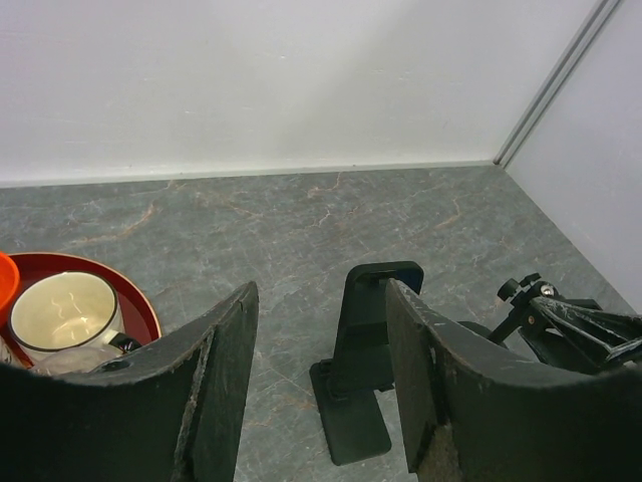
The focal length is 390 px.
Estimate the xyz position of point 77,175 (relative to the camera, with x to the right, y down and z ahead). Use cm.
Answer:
(-38.5, -10.4, 60.2)

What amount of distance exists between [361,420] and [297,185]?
1.347 ft

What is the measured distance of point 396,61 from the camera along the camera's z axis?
66.4cm

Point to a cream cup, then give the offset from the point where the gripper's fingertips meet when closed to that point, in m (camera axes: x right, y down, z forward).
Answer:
[65, 311], offset (-0.246, 0.047, 0.220)

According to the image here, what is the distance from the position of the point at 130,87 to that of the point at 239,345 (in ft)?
1.831

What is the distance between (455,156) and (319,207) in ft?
1.321

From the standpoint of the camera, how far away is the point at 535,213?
32.24 inches

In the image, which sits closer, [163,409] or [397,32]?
[163,409]

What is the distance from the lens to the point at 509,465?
5.8 centimetres

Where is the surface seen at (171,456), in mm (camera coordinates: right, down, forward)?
(-27, 37, 67)

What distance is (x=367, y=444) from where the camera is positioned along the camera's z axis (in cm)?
42.8

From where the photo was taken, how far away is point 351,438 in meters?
0.428

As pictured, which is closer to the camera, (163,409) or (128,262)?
(163,409)

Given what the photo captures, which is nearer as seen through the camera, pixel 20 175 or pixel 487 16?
pixel 20 175

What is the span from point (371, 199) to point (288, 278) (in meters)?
0.250

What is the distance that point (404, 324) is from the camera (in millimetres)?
113

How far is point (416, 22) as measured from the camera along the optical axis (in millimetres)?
623

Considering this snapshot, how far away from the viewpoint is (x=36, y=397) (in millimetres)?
39
